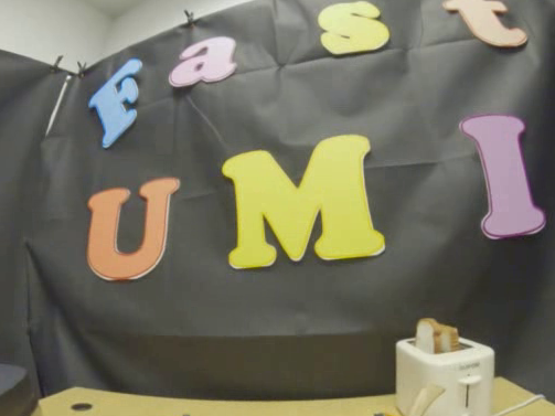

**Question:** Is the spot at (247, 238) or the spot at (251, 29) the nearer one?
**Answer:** The spot at (247, 238)

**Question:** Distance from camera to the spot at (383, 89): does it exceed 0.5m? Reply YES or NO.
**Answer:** YES

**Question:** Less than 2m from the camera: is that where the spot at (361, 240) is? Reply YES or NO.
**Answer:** YES

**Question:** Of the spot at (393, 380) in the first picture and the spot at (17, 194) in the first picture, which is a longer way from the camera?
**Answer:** The spot at (17, 194) in the first picture

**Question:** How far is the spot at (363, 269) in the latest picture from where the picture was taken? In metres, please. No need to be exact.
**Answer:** 0.74m

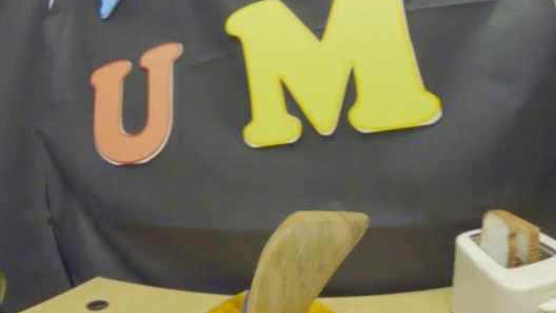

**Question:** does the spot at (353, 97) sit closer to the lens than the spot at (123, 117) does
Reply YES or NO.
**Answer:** YES

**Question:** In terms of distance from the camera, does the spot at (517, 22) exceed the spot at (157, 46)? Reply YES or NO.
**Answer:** NO

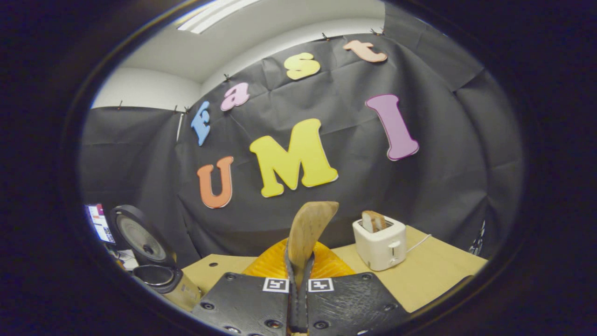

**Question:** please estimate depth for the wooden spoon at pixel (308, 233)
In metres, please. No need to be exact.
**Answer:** 0.10m

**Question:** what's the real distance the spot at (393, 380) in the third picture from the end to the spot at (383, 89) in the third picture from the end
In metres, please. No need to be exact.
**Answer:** 0.77m

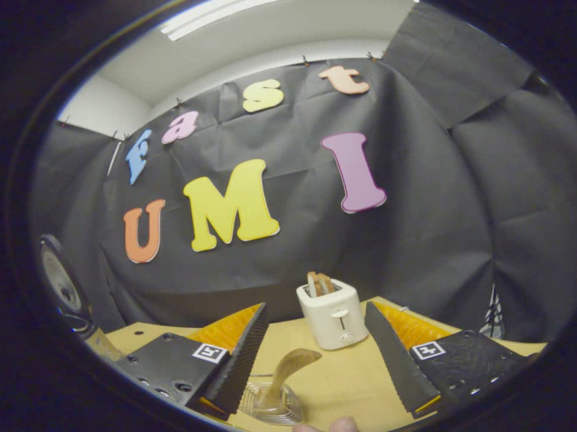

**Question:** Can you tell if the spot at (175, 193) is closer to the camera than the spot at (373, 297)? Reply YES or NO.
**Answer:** NO

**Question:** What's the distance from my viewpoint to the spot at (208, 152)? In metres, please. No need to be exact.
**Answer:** 0.76m

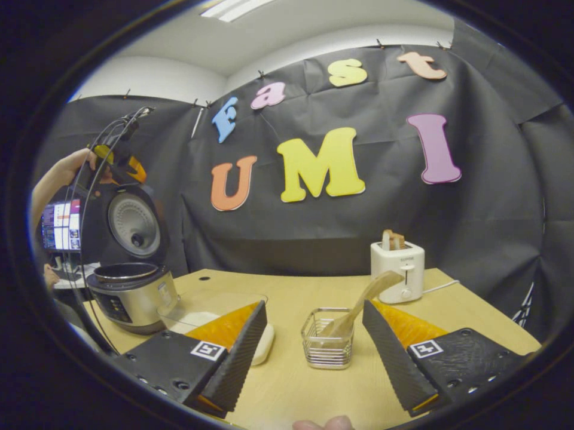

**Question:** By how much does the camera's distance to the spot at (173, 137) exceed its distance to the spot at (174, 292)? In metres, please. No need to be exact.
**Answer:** 0.76m

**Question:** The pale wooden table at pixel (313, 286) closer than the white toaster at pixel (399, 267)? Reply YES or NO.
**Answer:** NO

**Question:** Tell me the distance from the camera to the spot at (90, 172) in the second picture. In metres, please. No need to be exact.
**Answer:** 0.88m

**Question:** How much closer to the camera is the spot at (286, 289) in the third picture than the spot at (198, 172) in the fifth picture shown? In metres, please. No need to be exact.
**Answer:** 1.15m

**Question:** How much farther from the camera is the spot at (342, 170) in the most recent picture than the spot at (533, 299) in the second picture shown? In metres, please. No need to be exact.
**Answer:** 0.45m

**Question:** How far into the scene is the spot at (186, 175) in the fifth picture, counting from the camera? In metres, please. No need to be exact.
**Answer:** 1.25m

